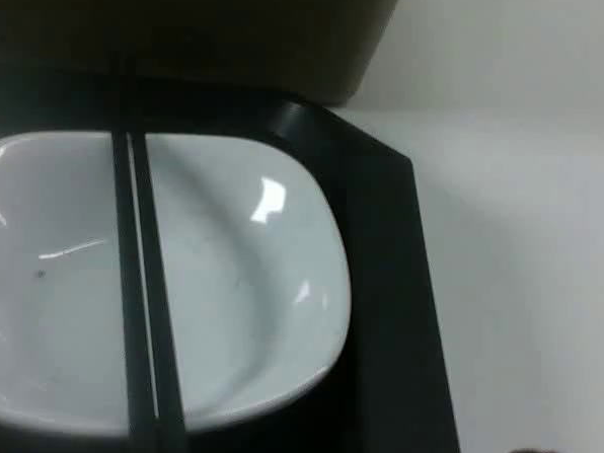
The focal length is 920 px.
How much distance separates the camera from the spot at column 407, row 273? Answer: ~11.0 inches.
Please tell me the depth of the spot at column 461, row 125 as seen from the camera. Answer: ~16.3 inches.
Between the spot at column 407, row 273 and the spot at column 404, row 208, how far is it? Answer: ~1.3 inches.
